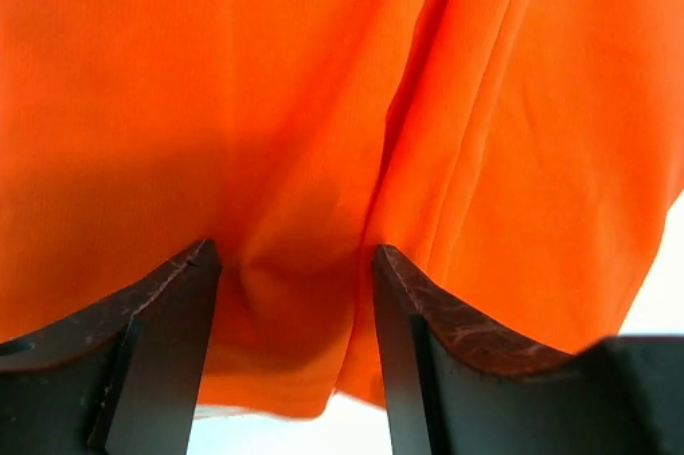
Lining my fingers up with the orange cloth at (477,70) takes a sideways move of 5 cm right.
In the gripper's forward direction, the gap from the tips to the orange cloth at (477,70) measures 4 cm.
